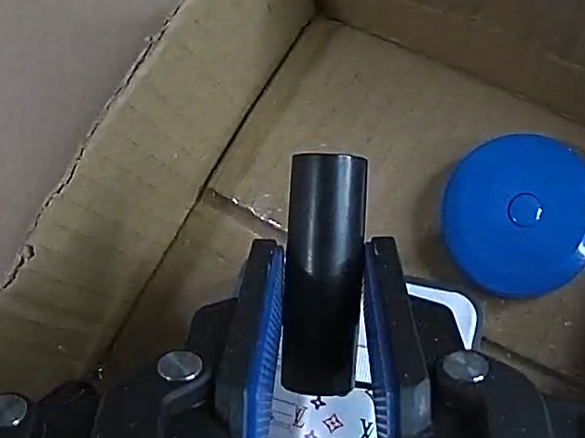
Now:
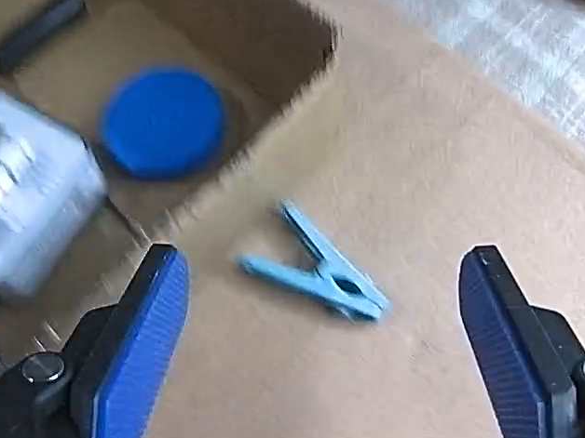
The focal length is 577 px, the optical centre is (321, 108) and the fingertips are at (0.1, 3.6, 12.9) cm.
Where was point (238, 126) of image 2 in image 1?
out of view
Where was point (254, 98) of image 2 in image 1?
out of view
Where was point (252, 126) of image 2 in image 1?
out of view
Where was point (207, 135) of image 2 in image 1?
out of view
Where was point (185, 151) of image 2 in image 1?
[572, 248]
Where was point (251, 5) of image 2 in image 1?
out of view
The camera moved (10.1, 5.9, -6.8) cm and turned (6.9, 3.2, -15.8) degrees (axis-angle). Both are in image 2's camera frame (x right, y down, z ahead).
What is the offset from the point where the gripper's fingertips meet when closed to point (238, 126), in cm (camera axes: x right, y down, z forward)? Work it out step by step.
Same point in image 1: out of view, so can't triangulate
Estimated depth ≈ 23.6 cm
Right of the camera = (x − centre x) × depth ÷ focal length = (238 − 321) × 23.6 ÷ 577 = -3.4 cm
Down from the camera = (y − centre y) × depth ÷ focal length = (126 − 108) × 23.6 ÷ 577 = 0.7 cm
From the fingertips = (right, down, depth) − fingertips = (-3.4, 0.7, 23.6) − (0.1, 3.6, 12.9) = (-3.5, -2.9, 10.7) cm
Would closing now pinch that exact spot? no
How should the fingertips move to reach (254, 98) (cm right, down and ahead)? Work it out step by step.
Same point in image 1: out of view, so can't triangulate
Estimated depth ≈ 24.4 cm
Right of the camera = (x − centre x) × depth ÷ focal length = (254 − 321) × 24.4 ÷ 577 = -2.8 cm
Down from the camera = (y − centre y) × depth ÷ focal length = (98 − 108) × 24.4 ÷ 577 = -0.4 cm
From the fingertips = (right, down, depth) − fingertips = (-2.8, -0.4, 24.4) − (0.1, 3.6, 12.9) = (-2.9, -4.0, 11.5) cm
Would closing now pinch that exact spot? no
